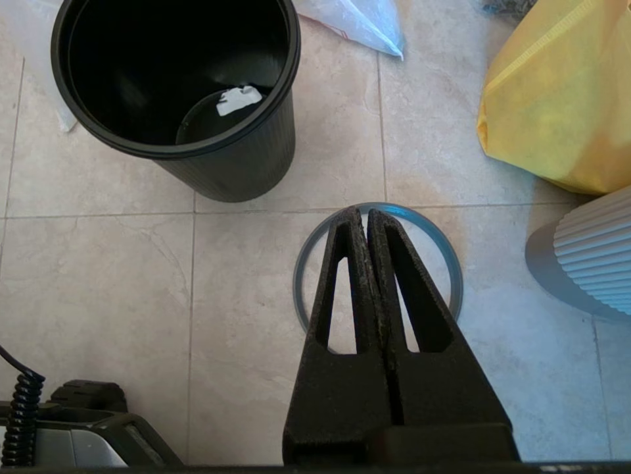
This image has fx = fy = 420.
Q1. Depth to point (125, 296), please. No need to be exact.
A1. Depth: 66 cm.

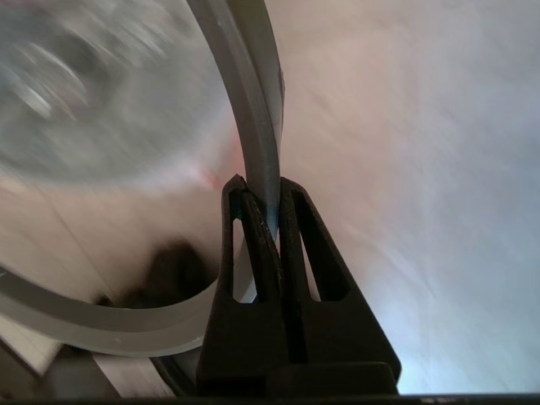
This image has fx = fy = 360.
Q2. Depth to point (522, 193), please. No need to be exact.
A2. Depth: 58 cm.

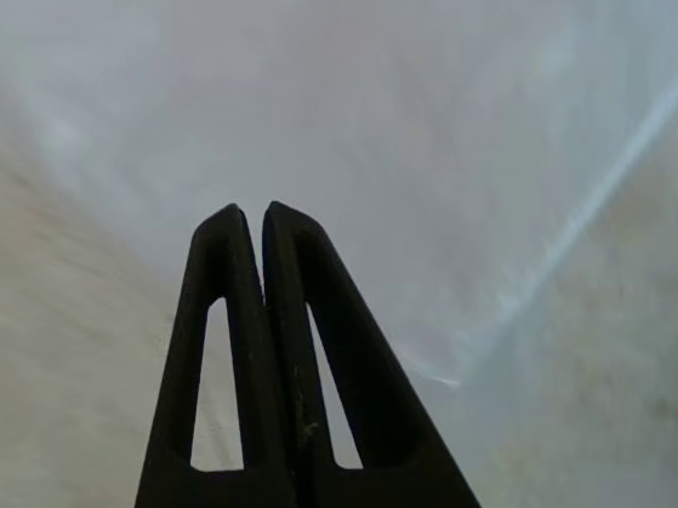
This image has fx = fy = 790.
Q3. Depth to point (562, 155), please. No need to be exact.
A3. Depth: 50 cm.

